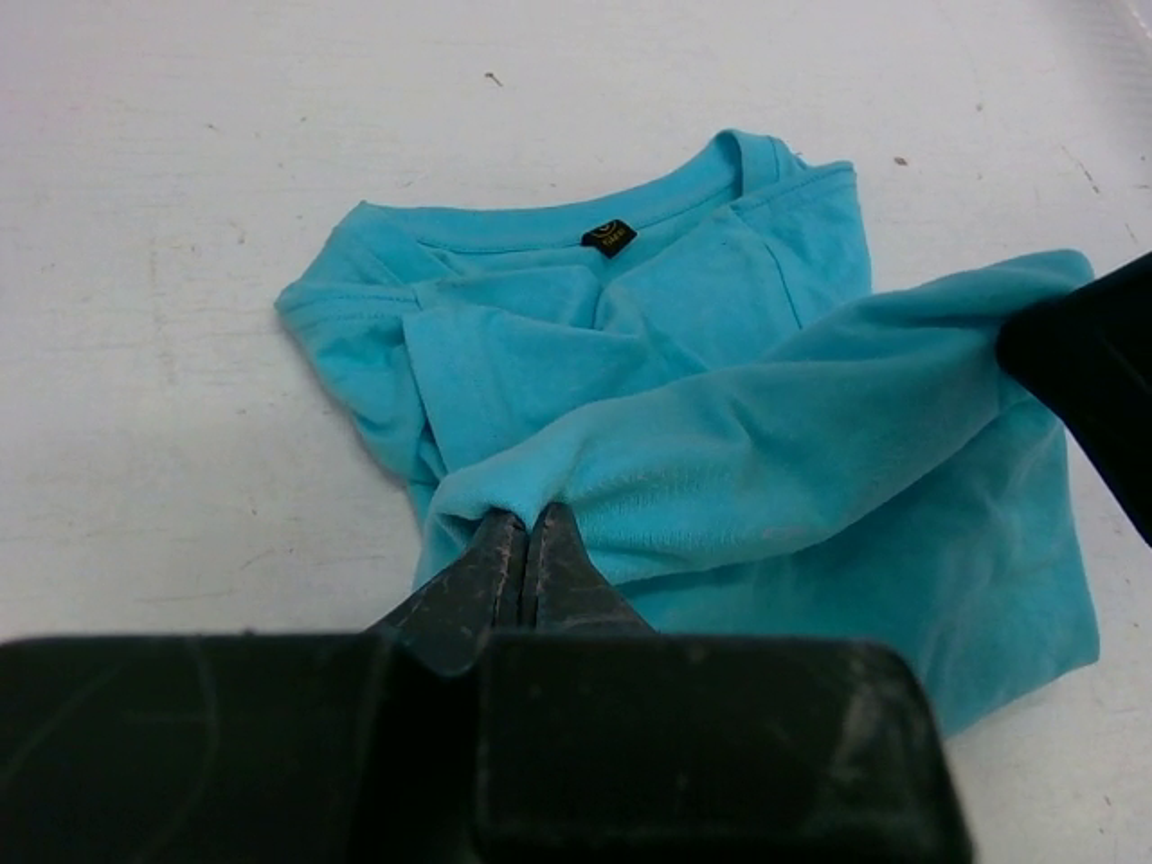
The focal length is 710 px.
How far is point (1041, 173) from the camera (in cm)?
36.7
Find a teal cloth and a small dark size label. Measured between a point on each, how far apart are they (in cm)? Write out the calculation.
Teal cloth: at (785, 450), depth ≈ 17.1 cm
Small dark size label: at (614, 234), depth ≈ 29.4 cm
Gap across the image ≈ 9.4 cm
Depth gap = 29.4 - 17.1 = 12.3 cm
Total distance = √(gap across the image² + depth gap²) = √(9.4² + 12.3²) = 15.5 cm
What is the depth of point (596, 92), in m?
0.34
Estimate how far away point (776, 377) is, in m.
0.18
